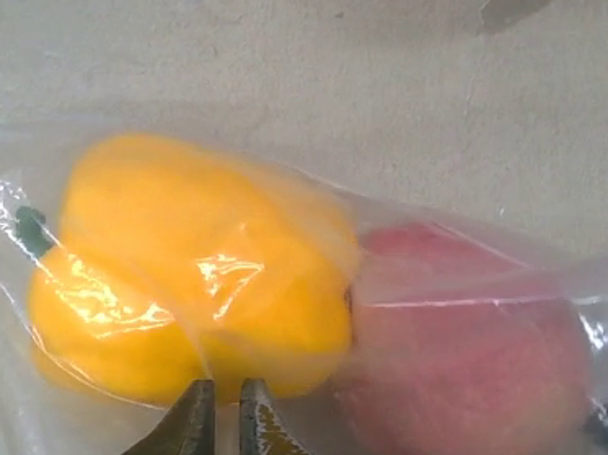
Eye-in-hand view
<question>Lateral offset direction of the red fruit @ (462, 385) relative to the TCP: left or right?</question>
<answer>right</answer>
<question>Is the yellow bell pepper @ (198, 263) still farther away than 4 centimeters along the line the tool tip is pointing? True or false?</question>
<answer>false</answer>
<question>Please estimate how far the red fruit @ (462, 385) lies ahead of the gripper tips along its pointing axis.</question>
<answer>about 14 millimeters</answer>
